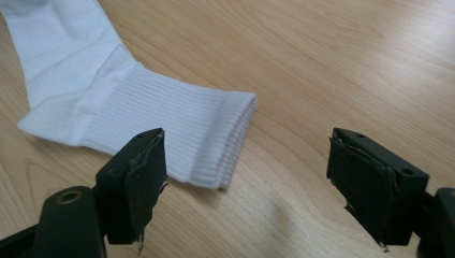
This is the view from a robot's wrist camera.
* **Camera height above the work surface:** 14.9 cm
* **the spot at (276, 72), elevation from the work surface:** 0.0 cm
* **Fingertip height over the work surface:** 4.9 cm
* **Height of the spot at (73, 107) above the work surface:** 1.5 cm
